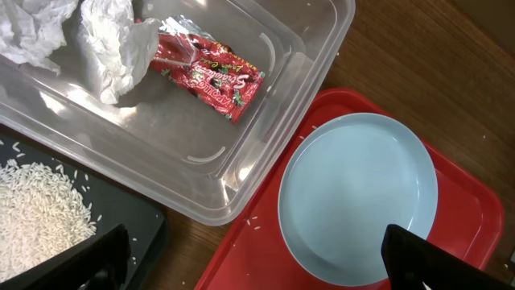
Going by the hand-eye camera, the hand must shift toward the red tray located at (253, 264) down.
The horizontal and vertical correction to target the red wrapper is 3.3 cm to the left and 2.2 cm up.
The lateral shift required before the jaws line up with the rice located at (45, 216) is 19.6 cm to the left.
The TCP must translate sideways to align with the red tray, by 0.5 cm to the left.
The light blue plate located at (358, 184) is located 22.9 cm from the end effector's fingertips.
